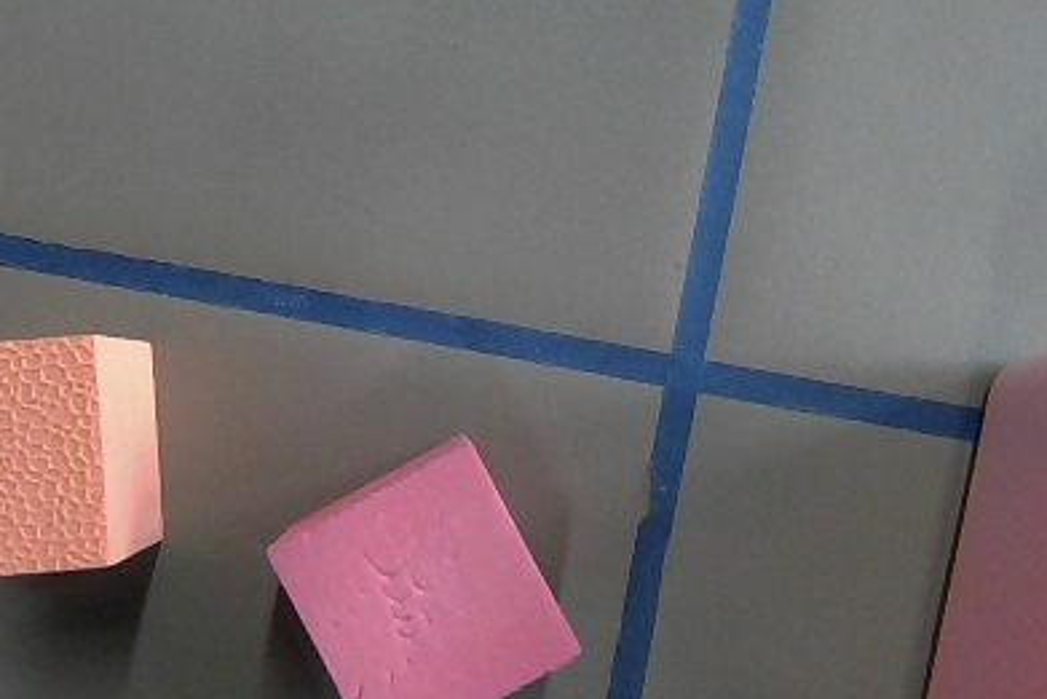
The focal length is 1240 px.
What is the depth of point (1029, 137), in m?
0.365
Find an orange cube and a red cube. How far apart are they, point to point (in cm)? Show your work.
Orange cube: pixel (20, 456), depth ≈ 31.8 cm
Red cube: pixel (424, 593), depth ≈ 31.5 cm
Difference in the image plane ≈ 10.9 cm
Depth difference = 31.8 - 31.5 = 0.3 cm
Distance = sqrt(difference in the image plane^2 + depth difference^2) = sqrt(10.9^2 + 0.3^2) = 10.9 cm
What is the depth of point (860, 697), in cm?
36.6
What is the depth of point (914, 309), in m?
0.367
